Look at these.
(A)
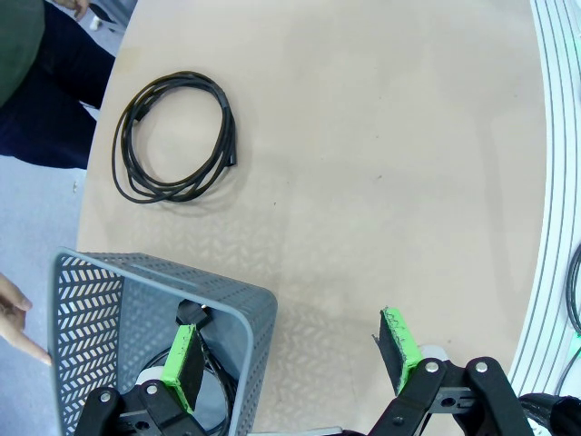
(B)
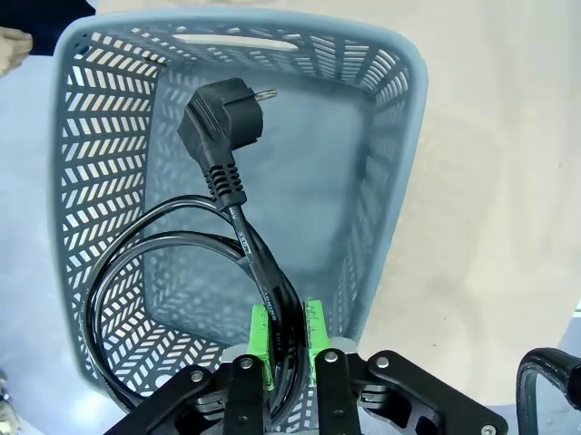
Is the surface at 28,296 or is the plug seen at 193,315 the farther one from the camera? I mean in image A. The surface at 28,296 is farther.
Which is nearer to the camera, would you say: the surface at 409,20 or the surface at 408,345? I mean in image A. The closer one is the surface at 408,345.
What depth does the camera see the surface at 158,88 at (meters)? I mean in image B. I'd estimate 0.273 m.
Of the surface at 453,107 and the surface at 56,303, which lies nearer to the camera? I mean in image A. The surface at 56,303, by the look of it.
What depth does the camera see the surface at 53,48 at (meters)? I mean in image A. 0.502 m, roughly.
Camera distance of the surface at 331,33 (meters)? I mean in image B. Roughly 0.138 m.
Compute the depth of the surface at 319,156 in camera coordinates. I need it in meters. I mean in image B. It's about 0.272 m away.
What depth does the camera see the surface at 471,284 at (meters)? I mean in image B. Its depth is about 0.288 m.
